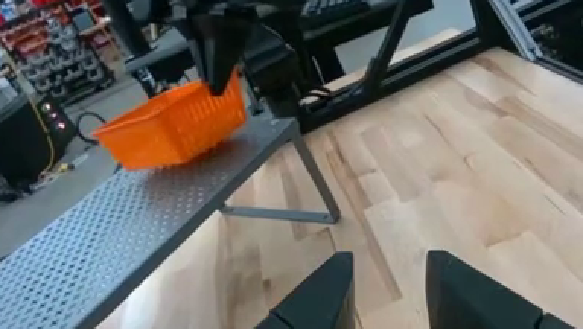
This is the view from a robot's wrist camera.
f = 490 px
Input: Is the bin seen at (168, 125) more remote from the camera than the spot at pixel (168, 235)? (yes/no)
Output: yes
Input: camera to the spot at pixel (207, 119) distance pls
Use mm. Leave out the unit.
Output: 488
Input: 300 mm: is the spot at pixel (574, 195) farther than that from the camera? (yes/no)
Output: yes
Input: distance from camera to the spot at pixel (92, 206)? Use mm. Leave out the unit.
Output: 522
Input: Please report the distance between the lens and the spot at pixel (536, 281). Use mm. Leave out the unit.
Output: 375
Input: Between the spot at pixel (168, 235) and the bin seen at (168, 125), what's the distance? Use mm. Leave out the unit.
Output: 110
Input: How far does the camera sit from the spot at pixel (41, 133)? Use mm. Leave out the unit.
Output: 4452
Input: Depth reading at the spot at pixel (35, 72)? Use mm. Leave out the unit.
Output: 5185
